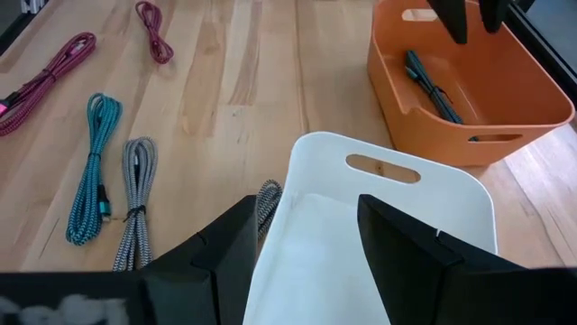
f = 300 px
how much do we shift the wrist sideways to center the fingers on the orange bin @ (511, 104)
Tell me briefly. Looks like 8.9 in right.
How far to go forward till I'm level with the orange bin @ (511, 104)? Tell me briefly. The orange bin @ (511, 104): 8.5 in.
